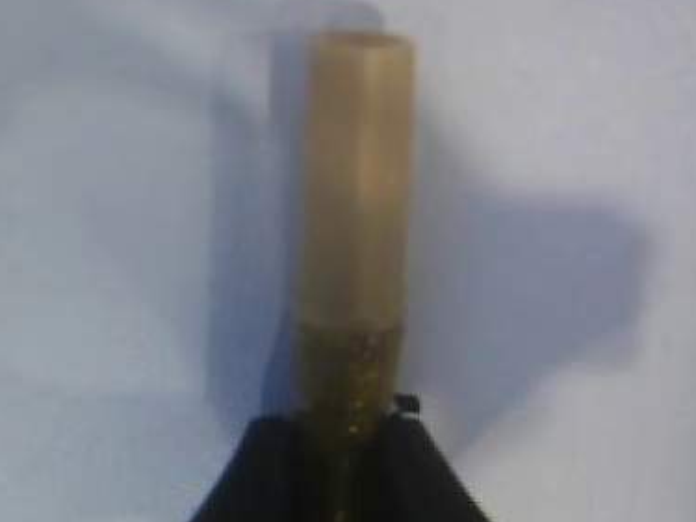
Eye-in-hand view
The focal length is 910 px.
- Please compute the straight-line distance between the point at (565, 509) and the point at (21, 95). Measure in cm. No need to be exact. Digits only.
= 9
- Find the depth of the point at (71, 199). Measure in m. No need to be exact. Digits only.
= 0.11
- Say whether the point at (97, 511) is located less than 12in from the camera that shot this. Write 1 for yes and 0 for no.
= 1
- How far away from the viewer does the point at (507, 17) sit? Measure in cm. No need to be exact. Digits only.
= 10
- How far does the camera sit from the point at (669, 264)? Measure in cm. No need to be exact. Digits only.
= 12
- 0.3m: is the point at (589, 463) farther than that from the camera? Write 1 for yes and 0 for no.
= 0
